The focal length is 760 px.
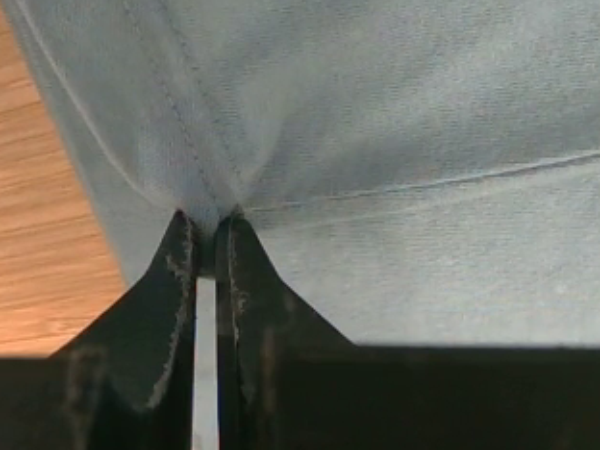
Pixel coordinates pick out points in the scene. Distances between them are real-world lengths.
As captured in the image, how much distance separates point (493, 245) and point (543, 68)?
0.040 m

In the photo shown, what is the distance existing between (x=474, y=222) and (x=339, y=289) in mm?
34

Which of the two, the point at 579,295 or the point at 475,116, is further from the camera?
the point at 579,295

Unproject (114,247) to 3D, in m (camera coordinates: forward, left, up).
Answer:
(0.168, 0.042, -0.005)

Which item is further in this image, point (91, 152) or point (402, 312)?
point (402, 312)

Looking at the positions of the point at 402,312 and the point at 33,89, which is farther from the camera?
the point at 402,312

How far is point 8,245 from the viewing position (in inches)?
6.78

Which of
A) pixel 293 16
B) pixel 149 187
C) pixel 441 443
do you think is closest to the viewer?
pixel 441 443

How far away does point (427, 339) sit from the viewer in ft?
0.581

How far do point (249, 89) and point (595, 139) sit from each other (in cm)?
6.4

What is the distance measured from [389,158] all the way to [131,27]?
0.055 meters

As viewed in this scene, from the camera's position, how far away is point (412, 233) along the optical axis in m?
0.159

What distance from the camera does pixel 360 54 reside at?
0.445 feet

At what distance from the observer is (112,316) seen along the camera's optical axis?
0.312 feet

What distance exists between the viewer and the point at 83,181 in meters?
0.158

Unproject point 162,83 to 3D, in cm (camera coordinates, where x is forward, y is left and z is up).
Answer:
(14.4, 2.7, 2.7)

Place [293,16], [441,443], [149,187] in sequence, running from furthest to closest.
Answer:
[149,187], [293,16], [441,443]

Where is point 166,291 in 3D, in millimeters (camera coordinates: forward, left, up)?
(104, 18, -9)

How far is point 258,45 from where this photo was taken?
0.137m

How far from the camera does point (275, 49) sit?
0.137 meters

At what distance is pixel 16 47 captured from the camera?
0.455 feet

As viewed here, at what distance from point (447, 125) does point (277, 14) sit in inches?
1.49
